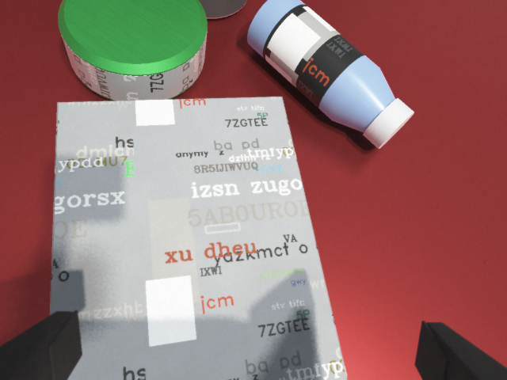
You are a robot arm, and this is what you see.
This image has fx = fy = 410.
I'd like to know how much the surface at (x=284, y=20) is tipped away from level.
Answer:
roughly 30 deg
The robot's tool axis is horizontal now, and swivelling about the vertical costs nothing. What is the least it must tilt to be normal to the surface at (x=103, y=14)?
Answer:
roughly 90 deg
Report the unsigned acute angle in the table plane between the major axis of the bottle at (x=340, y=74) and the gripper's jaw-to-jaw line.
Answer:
roughly 44 deg
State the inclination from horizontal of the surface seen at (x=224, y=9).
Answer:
roughly 90 deg
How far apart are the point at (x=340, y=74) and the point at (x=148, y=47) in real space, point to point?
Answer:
roughly 11.1 centimetres
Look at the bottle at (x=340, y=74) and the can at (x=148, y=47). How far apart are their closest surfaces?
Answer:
roughly 2.7 centimetres
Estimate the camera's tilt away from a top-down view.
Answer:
roughly 27 deg
